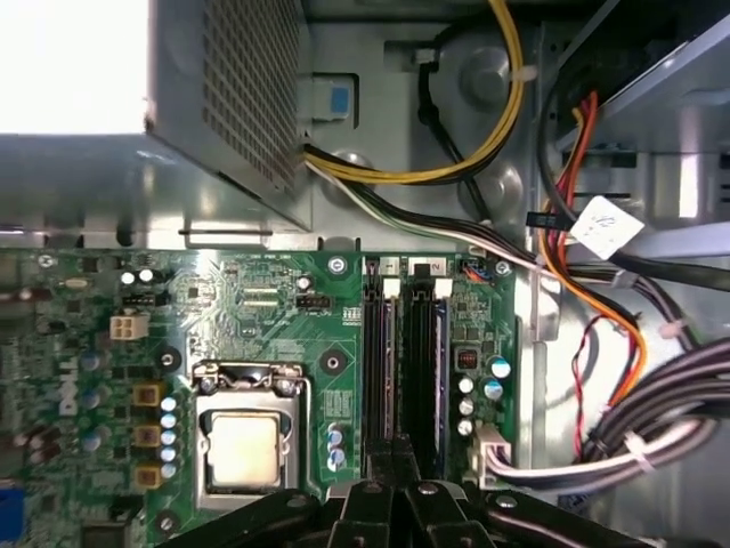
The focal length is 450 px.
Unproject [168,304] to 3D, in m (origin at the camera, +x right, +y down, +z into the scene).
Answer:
(-0.088, 0.011, 0.203)

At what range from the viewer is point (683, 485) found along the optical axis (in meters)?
0.21

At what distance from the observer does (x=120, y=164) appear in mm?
79

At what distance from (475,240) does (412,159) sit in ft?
0.16

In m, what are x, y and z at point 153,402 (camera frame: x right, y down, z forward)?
(-0.091, 0.054, 0.196)

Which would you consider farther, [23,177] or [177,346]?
[177,346]

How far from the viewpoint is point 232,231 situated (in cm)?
20.6

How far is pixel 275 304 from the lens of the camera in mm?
202

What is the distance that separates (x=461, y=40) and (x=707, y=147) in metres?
0.12

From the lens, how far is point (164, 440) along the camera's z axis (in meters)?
0.20

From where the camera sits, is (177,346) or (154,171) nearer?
(154,171)

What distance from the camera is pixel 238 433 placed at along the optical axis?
0.20 metres

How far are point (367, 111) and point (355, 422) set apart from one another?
0.14 metres

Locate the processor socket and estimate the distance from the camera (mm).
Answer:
(246, 446), 197 mm

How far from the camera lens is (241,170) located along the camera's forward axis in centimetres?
10.3

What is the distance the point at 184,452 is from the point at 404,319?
114 millimetres

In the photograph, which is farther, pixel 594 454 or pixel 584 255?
pixel 584 255

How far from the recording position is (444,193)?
0.21 m
